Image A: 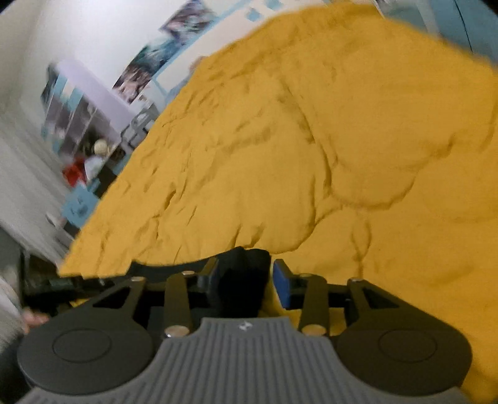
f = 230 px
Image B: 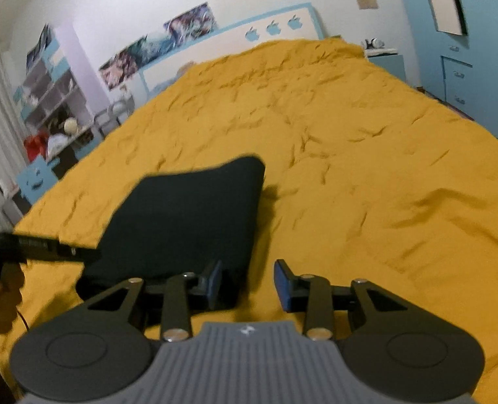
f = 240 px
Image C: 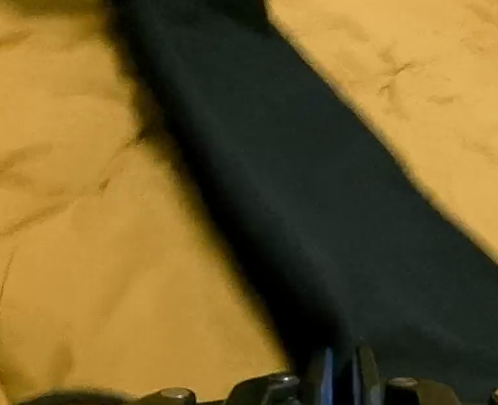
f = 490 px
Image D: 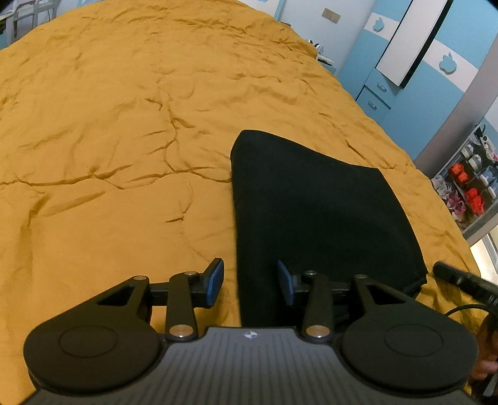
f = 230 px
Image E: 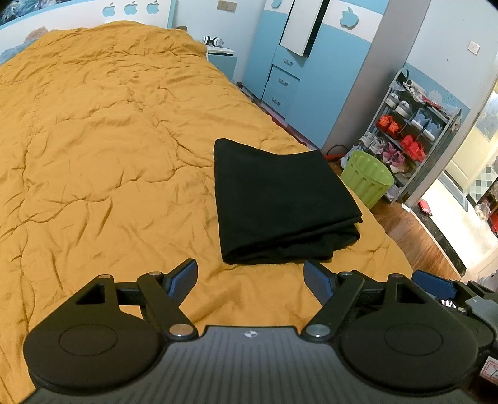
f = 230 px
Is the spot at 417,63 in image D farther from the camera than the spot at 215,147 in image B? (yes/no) Yes
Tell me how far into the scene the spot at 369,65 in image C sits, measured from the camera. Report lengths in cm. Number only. 44.5
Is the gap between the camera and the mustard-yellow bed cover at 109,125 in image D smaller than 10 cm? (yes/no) No
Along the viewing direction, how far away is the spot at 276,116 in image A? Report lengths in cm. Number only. 49.0
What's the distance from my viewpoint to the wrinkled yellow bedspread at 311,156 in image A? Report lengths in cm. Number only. 31.9
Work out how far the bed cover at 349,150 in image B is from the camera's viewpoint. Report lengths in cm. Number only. 31.0
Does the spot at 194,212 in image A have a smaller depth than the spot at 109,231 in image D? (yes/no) No
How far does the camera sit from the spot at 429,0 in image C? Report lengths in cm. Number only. 88.8
